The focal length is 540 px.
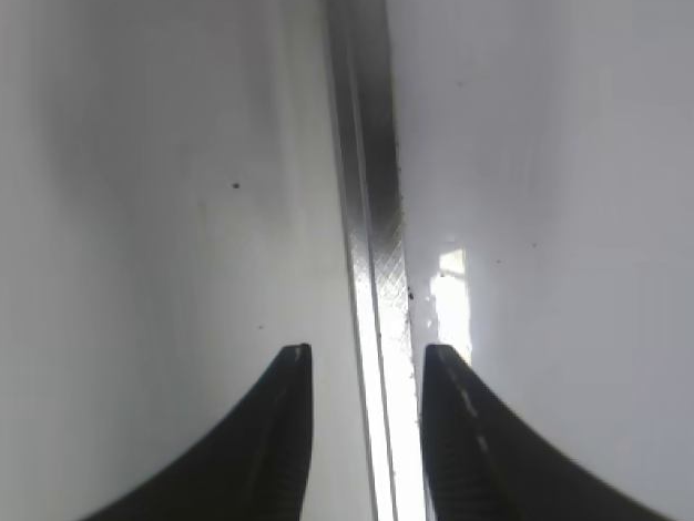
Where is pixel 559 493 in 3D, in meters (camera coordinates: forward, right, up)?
(0.067, 0.026, -0.028)

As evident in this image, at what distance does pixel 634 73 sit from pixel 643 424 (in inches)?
4.16

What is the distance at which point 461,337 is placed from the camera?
165 mm

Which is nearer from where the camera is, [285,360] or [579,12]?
[285,360]

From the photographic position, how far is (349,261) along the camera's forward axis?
0.523 ft

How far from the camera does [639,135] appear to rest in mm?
148

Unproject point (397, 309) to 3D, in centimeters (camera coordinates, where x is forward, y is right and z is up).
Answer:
(16.3, 1.5, -1.5)

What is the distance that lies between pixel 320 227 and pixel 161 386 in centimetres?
7.1

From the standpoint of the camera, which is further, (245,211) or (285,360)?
(245,211)

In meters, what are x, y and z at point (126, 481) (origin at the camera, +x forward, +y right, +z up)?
(0.181, -0.071, -0.071)

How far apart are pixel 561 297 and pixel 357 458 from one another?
8.1 cm

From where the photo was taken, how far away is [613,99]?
5.74 inches

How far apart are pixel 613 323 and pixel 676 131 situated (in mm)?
57

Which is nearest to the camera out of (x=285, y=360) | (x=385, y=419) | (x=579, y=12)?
(x=285, y=360)

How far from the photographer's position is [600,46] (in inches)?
5.59

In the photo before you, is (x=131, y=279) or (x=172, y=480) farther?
(x=131, y=279)

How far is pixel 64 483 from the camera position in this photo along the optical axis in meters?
0.181

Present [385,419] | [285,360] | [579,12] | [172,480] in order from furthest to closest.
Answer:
[385,419], [579,12], [285,360], [172,480]

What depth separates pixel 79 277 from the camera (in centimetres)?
16.1

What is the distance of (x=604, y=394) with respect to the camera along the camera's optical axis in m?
0.170

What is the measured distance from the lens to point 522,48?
5.59 inches

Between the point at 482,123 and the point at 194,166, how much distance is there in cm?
8.1

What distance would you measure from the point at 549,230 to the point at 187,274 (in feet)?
0.345
